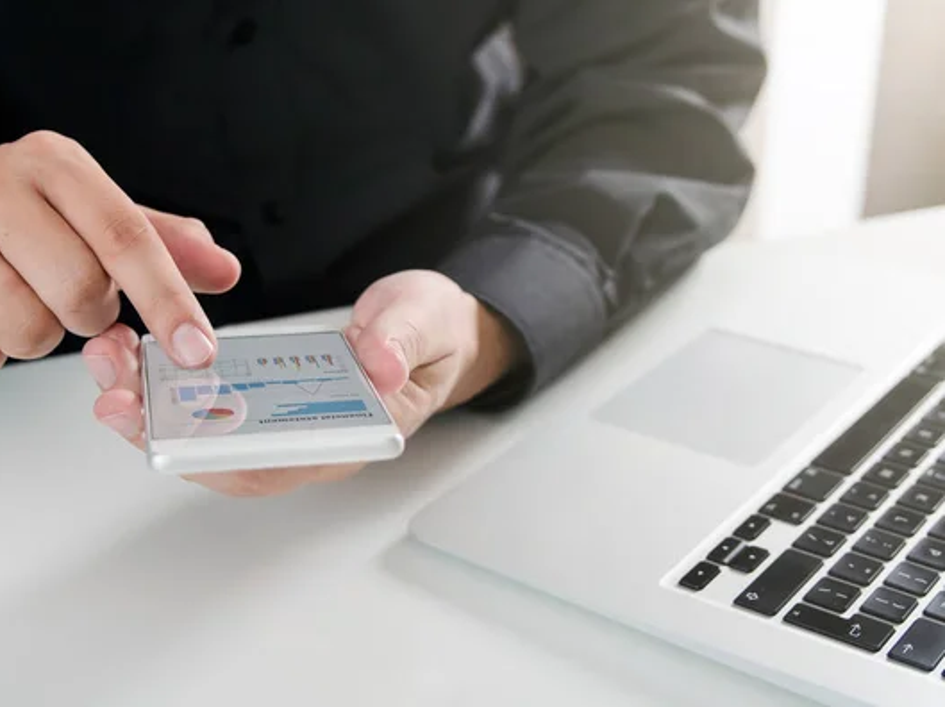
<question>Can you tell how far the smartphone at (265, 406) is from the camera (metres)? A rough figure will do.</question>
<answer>Around 0.55 m.</answer>
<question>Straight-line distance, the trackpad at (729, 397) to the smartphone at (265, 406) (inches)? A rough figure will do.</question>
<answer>~8 in</answer>
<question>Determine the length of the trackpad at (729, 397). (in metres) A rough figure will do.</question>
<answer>Around 0.10 m long.</answer>
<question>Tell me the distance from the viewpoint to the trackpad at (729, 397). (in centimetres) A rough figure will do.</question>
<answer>Depth: 66 cm.</answer>
